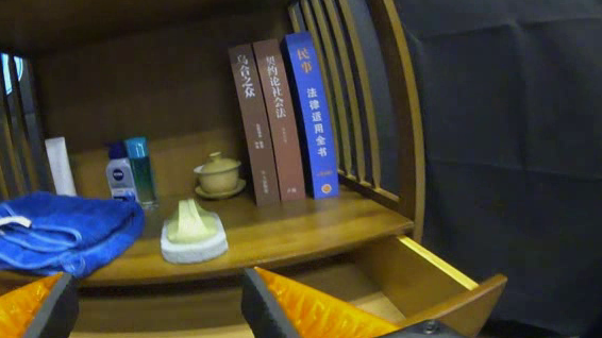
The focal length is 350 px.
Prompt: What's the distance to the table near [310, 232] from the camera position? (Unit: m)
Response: 0.407 metres

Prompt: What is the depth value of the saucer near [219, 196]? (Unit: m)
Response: 0.571 metres

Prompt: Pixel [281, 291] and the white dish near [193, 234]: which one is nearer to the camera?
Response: pixel [281, 291]

